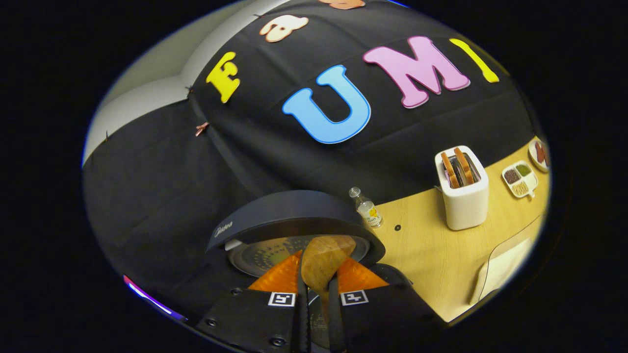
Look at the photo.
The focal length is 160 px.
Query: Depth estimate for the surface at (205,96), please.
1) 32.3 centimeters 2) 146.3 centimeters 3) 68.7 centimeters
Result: 3
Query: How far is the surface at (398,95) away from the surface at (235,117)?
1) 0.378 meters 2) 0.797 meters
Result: 2
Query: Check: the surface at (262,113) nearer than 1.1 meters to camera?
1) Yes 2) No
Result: 1
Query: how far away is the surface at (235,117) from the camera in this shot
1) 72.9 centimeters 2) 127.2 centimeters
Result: 1
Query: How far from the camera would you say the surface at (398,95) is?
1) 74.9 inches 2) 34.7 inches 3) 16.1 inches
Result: 3
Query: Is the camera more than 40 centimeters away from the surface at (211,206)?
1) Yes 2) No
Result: 1
